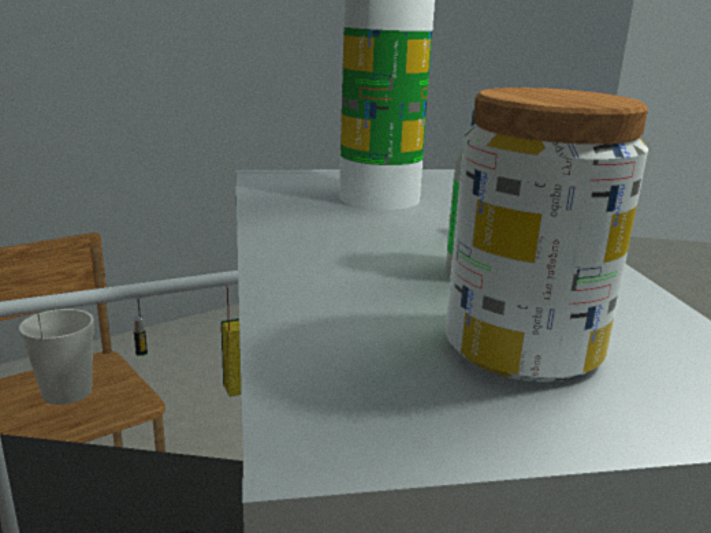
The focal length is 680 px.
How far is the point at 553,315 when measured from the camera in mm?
312

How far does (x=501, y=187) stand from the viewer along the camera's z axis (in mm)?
303

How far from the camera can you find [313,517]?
9.86 inches

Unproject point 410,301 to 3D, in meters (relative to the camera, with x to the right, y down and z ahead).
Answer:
(0.034, 0.022, 0.419)

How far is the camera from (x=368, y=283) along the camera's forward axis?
0.44 meters

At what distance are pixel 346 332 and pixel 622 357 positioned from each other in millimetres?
149

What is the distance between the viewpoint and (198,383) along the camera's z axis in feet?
9.38

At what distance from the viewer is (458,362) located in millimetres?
347

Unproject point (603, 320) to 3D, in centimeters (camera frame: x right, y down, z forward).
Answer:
(11.9, 2.6, 32.4)

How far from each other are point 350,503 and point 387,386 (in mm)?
81

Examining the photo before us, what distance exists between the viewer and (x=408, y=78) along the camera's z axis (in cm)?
57.2

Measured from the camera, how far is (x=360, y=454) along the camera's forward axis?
27.2 cm

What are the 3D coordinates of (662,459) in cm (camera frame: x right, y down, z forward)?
(12.6, 8.0, 27.5)

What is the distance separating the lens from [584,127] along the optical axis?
0.936ft
